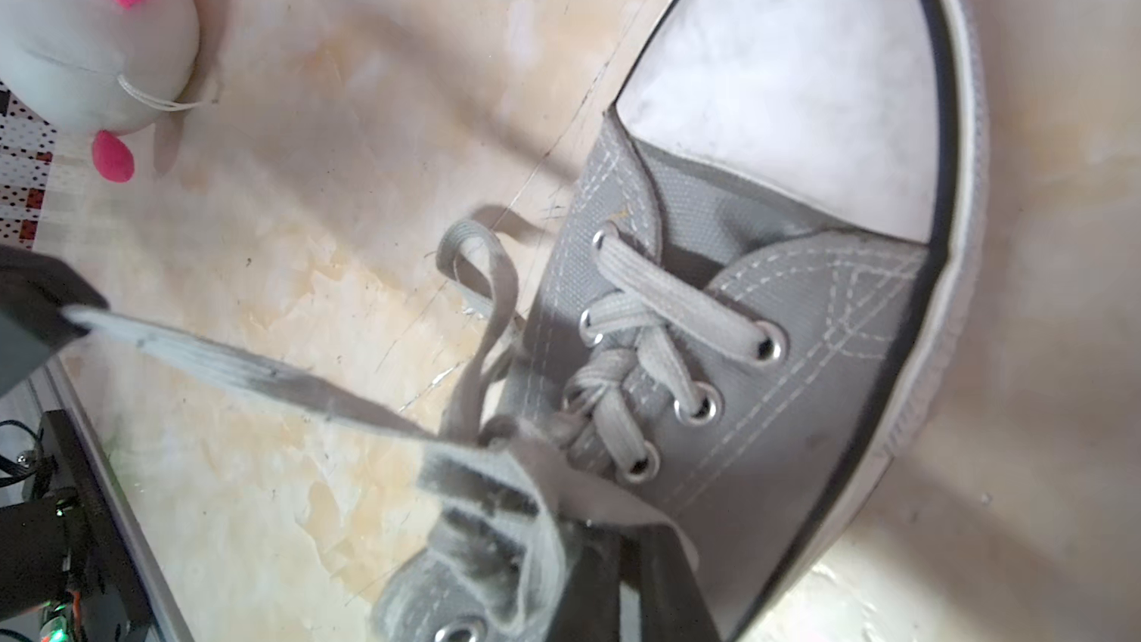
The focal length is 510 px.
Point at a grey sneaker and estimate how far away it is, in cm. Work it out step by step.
Pixel: (727, 364)
Endpoints: (554, 247), (849, 520)
Apparent span = sqrt((849 - 554)**2 + (520 - 247)**2) = 402 px
Real span ~ 8.2 cm
Distance from the camera = focal length * real span / apparent span = 510 * 8.2 / 402 = 10.4 cm
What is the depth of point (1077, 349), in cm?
10.3
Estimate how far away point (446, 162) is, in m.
0.20
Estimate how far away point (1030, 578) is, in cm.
10.6
